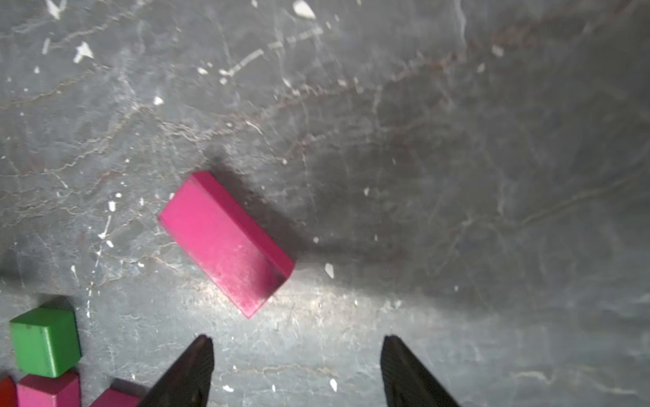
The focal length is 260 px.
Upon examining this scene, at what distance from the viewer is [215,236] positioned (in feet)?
0.358

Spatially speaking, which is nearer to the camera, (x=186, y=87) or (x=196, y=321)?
(x=186, y=87)

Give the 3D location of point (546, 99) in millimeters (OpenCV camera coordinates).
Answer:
(80, -35, 103)

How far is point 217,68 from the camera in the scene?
111mm

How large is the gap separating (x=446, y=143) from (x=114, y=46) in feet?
0.508

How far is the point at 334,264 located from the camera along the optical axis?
123 millimetres

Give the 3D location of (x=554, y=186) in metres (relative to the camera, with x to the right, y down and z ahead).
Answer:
(0.086, -0.006, 0.108)

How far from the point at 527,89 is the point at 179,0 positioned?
0.476 feet

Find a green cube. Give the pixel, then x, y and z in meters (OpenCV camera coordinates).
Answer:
(44,339), at (-0.156, 0.071, 0.133)

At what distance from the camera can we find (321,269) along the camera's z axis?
124 mm

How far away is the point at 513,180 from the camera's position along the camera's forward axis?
10.9 centimetres

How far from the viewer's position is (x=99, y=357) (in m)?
0.149

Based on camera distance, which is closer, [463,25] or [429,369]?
[463,25]

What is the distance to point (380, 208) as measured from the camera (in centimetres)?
11.6

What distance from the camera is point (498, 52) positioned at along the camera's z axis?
4.00 inches

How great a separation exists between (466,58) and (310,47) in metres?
0.059

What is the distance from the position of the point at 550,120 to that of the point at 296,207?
0.332 ft

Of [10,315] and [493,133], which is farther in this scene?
[10,315]
